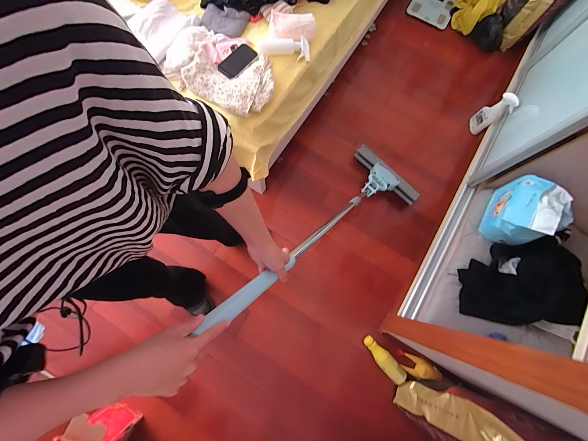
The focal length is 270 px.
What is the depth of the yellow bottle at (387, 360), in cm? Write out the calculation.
Edges: (364, 336), (404, 382)
Actual span ≈ 26.4 cm
Apparent span = √((404 − 364)² + (382 − 336)²) = 61 px
Depth = focal length × actual span ÷ apparent span = 270 × 26.4 ÷ 61 = 116.9 cm
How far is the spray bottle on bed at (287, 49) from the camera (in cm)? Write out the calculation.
Edges: (258, 49), (309, 49)
Actual span ≈ 19.0 cm
Apparent span = 309 − 258 = 51 px
Depth = focal length × actual span ÷ apparent span = 270 × 19.0 ÷ 51 = 100.6 cm
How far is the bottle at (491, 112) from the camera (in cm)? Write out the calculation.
Edges: (469, 130), (518, 97)
Actual span ≈ 30.5 cm
Apparent span = √((518 − 469)² + (130 − 97)²) = 59 px
Depth = focal length × actual span ÷ apparent span = 270 × 30.5 ÷ 59 = 139.6 cm
